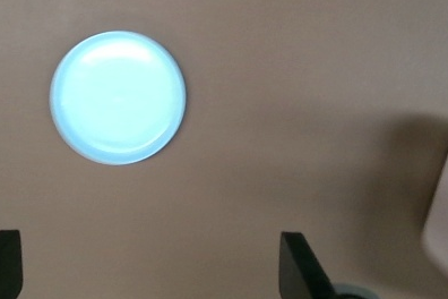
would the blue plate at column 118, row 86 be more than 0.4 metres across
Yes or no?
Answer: no
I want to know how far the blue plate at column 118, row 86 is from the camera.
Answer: 622 millimetres
